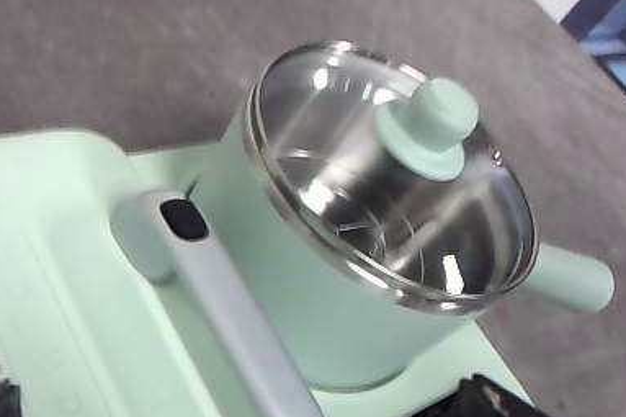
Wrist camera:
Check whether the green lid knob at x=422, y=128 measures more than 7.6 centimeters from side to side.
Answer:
Nope.
